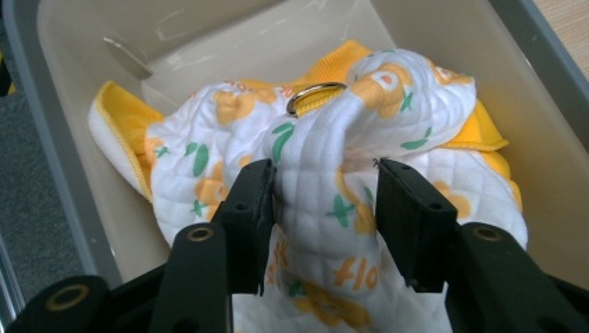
### The cloth at column 327, row 146 vs the bin at column 63, row 139: is the first one nearer the camera? (Y/N)
Y

### Pixel column 350, row 49 vs pixel column 388, row 167: is the first one nearer the camera? (Y/N)
N

### Pixel column 435, row 233 vs pixel column 407, row 124: is the first one nearer the camera? (Y/N)
Y

### Pixel column 252, row 260 vs pixel column 24, row 261: is the first one nearer the camera? (Y/N)
Y

